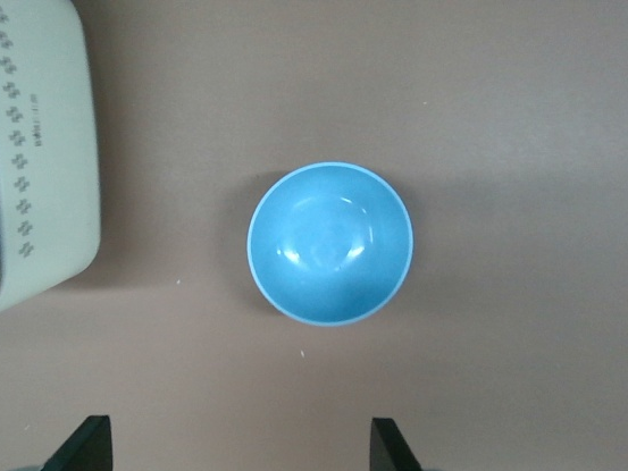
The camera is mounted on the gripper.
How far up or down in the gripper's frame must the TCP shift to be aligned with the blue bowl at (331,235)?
up by 79 mm

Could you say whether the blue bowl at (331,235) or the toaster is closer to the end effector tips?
toaster

